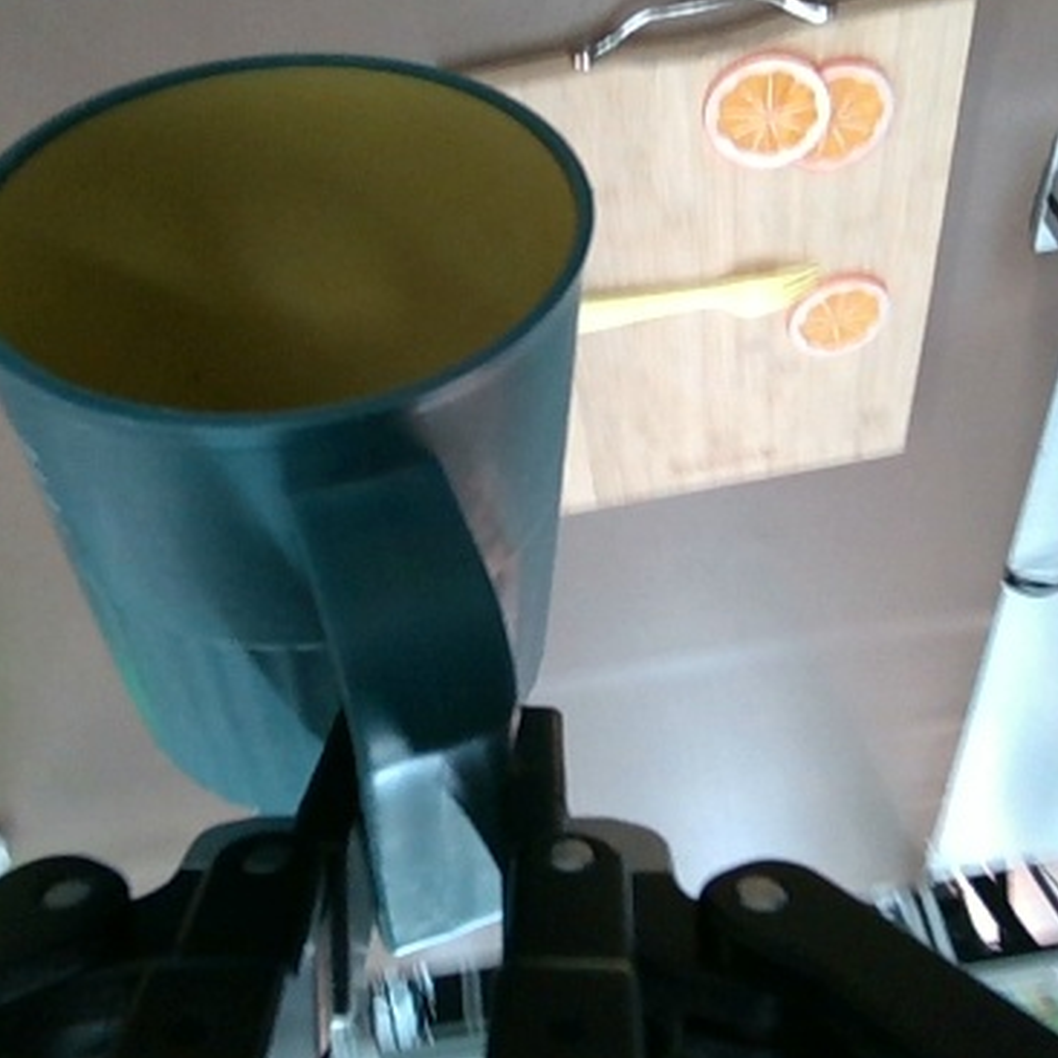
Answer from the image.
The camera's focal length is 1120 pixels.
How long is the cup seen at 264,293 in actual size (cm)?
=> It measures roughly 10.8 cm.
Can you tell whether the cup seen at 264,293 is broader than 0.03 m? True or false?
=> true
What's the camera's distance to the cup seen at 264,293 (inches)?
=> Somewhere near 7.2 in.
